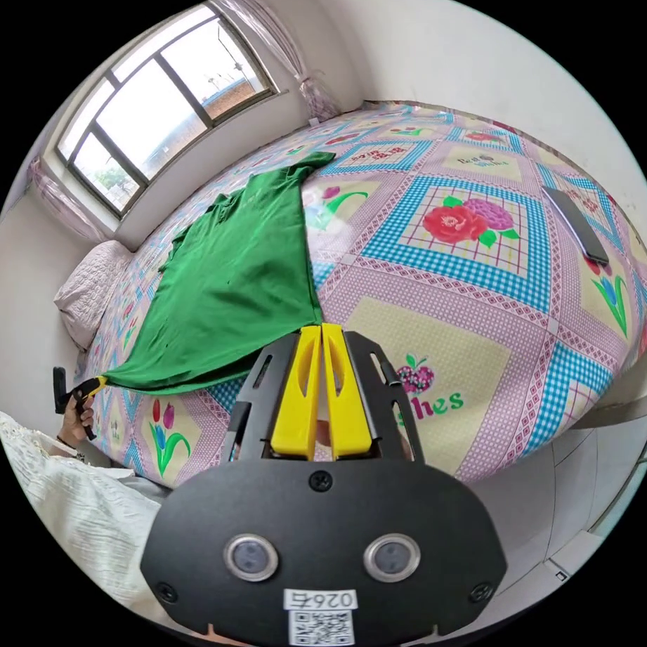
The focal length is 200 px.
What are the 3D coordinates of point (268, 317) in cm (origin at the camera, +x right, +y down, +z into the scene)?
(-8.0, -0.8, 28.0)

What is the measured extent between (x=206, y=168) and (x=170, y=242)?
45.19 inches

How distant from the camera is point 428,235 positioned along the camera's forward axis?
0.238 metres

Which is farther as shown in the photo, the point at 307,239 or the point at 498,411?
the point at 307,239

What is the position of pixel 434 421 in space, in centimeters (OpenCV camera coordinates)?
(10.6, 9.4, 15.8)

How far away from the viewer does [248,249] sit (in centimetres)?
37.2

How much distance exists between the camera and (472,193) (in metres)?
0.242

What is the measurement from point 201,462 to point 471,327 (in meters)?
0.397

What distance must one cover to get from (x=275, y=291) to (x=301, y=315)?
70 millimetres

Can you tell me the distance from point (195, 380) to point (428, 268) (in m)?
0.375

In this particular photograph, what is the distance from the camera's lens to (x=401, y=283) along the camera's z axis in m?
0.222

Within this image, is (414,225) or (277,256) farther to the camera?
(277,256)

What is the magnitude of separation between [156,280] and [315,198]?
0.719 meters

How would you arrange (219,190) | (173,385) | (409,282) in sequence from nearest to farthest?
(409,282)
(173,385)
(219,190)

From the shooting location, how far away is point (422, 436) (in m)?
0.156

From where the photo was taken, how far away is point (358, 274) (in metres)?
0.252

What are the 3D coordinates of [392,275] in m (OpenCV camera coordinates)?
(0.084, -0.059, 0.231)

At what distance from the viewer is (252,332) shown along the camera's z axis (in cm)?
27.7

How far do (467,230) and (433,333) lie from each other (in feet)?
0.557

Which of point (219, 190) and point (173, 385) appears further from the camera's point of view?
point (219, 190)

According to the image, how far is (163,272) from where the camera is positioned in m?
0.632

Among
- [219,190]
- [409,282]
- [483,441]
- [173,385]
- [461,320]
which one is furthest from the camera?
[219,190]

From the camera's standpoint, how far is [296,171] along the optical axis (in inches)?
19.03
